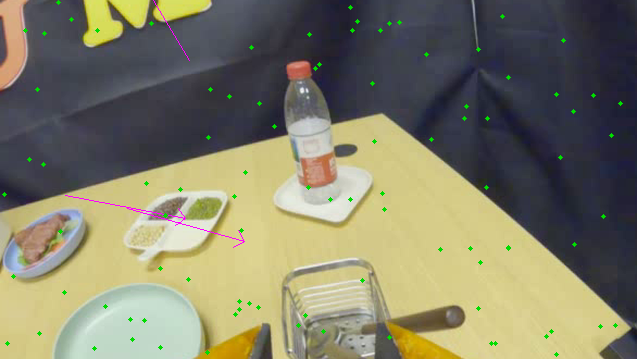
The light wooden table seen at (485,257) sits 0.373 m from the camera.
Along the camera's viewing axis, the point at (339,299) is 0.324 m out.
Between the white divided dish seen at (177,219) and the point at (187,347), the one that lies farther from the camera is the white divided dish seen at (177,219).
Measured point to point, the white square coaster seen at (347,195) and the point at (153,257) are 0.315 m apart.
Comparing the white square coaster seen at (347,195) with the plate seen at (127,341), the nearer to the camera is the plate.
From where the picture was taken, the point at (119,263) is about 0.459 m away.
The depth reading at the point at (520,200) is 0.936 m.
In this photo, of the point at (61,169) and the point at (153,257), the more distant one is the point at (61,169).
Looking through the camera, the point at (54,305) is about 0.376 m away.
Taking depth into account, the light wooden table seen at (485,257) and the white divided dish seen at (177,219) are 0.456 m apart.
